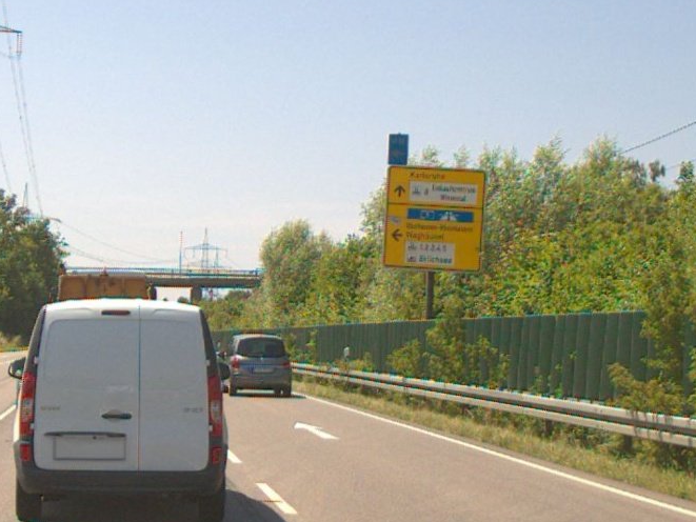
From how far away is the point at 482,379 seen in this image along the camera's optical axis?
31249 mm

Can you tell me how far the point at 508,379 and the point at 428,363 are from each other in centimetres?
705

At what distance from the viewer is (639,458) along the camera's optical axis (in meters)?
22.1

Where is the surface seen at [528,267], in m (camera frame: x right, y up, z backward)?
(4.14, -0.16, -40.33)

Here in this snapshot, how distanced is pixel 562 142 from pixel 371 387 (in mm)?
7640

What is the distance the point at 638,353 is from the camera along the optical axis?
22.6 metres

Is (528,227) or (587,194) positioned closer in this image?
(528,227)

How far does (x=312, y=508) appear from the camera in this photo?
15387 millimetres

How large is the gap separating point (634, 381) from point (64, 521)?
9060 mm

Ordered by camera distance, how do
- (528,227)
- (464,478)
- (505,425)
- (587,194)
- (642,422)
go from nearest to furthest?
(464,478) → (642,422) → (505,425) → (528,227) → (587,194)

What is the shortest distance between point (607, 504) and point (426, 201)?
27641 mm

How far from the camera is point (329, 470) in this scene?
19.8m

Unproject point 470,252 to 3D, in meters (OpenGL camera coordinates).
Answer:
(3.05, 0.21, -43.94)

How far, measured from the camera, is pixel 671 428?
20404 millimetres

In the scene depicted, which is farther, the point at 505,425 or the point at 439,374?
the point at 439,374

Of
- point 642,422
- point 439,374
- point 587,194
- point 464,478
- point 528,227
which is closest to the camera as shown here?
point 464,478

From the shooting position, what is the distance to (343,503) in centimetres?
1591

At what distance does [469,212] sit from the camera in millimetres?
43963

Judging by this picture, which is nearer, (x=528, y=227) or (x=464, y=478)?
(x=464, y=478)

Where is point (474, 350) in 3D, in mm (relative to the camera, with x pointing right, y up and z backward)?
(2304, -1592, -31801)

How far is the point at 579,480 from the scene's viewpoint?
63.9 ft

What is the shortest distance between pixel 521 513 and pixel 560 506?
800 mm

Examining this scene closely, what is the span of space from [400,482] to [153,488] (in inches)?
225
